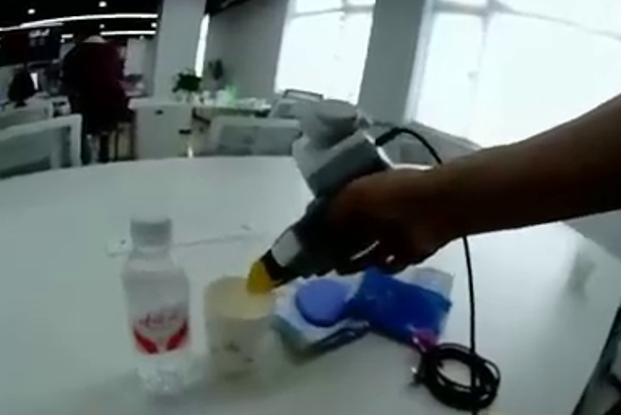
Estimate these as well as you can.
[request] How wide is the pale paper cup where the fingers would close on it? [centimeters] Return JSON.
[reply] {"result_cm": 6.0}
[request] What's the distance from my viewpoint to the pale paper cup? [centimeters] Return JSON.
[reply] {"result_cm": 31.4}
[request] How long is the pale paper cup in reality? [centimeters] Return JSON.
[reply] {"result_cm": 10.1}
